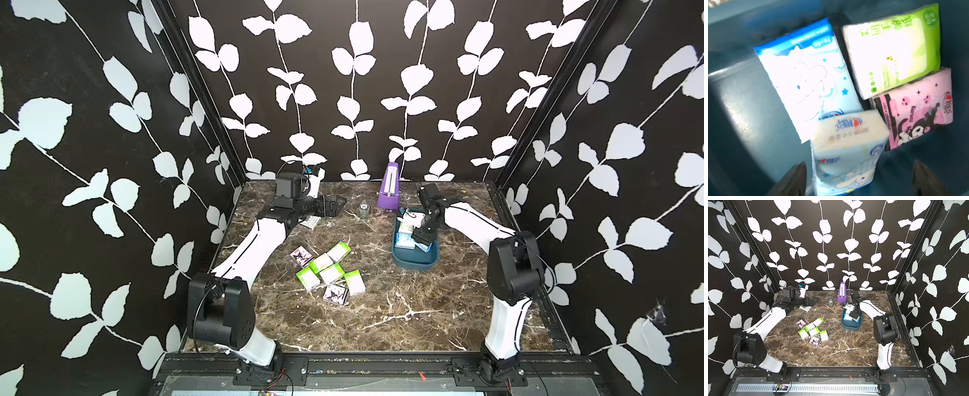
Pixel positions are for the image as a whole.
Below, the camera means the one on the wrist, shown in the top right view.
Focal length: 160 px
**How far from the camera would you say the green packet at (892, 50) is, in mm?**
114 millimetres

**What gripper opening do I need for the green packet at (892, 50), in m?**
0.049 metres

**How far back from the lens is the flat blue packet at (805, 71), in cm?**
11.0 centimetres

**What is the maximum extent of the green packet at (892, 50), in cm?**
7.3 centimetres

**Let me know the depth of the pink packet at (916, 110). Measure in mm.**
130 millimetres

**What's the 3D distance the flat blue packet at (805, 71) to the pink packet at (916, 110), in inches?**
3.6 inches

